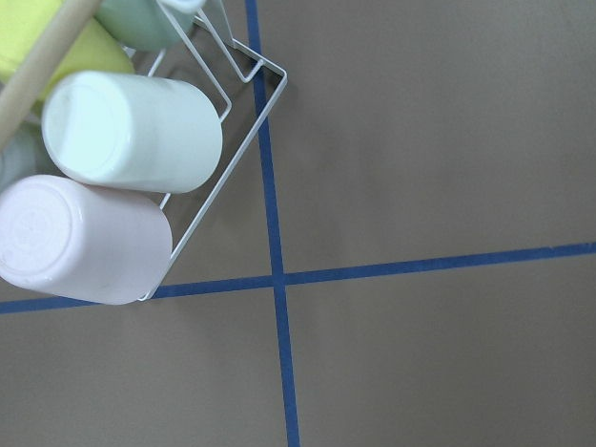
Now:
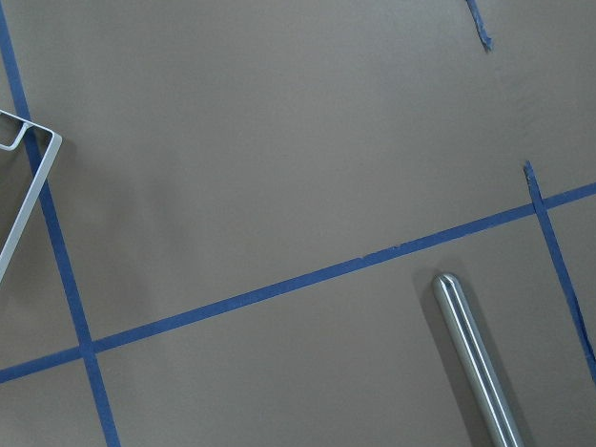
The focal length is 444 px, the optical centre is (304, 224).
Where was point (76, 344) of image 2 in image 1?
[269, 273]
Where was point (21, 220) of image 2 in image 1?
[241, 149]
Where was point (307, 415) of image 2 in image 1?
[472, 388]
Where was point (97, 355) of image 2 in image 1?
[286, 287]
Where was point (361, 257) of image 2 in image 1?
[551, 247]
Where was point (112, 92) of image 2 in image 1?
[340, 45]
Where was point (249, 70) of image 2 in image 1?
[473, 45]
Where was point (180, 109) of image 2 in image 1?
[401, 72]
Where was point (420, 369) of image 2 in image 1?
[590, 367]
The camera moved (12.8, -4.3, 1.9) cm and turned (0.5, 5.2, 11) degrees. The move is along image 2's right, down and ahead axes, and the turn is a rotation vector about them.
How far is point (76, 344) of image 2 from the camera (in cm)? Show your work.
In image 1: (269, 273)
Lens distortion: small
Corrected for the turn = (269, 273) rotated by (-0.5, -5.2, -11) degrees = (239, 287)
Shift in x = 239 - 76 = 163 px
Pixels from centre = 239 - 304 = -65 px
Depth = (focal length * move right - pixels from centre * move ahead) / shift = (444 * 12.8 - (-65) * 1.9) / 163 = (5683.2 - (-123.5)) / 163 = 5806.7 / 163 = 35.6 cm
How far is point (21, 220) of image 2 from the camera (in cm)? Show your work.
In image 1: (241, 149)
Lens distortion: small
Corrected for the turn = (241, 149) rotated by (-0.5, -5.2, -11) degrees = (186, 169)
Shift in x = 186 - 21 = 165 px
Pixels from centre = 186 - 304 = -118 px
Depth = (focal length * move right - pixels from centre * move ahead) / shift = (444 * 12.8 - (-118) * 1.9) / 165 = (5683.2 - (-224.2)) / 165 = 5907.4 / 165 = 35.8 cm
